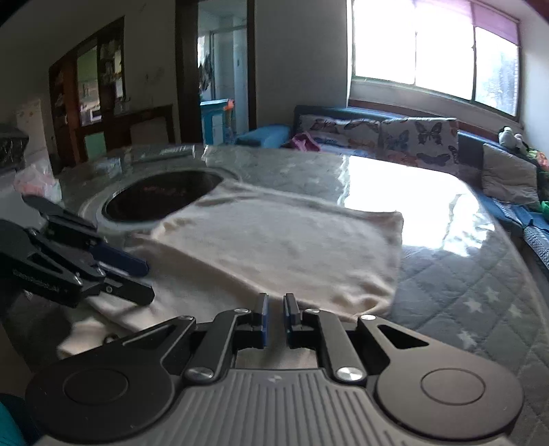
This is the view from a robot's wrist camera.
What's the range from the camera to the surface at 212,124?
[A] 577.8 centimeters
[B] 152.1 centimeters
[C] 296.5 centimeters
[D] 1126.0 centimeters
[C]
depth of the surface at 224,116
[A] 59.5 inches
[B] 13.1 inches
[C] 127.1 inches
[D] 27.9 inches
[C]
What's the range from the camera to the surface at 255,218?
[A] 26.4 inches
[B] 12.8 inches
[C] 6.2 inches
[B]
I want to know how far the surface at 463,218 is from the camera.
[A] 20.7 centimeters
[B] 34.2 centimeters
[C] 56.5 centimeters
[B]
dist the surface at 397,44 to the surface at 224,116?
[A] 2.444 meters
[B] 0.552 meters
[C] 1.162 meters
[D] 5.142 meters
[A]
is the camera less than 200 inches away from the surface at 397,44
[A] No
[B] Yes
[B]
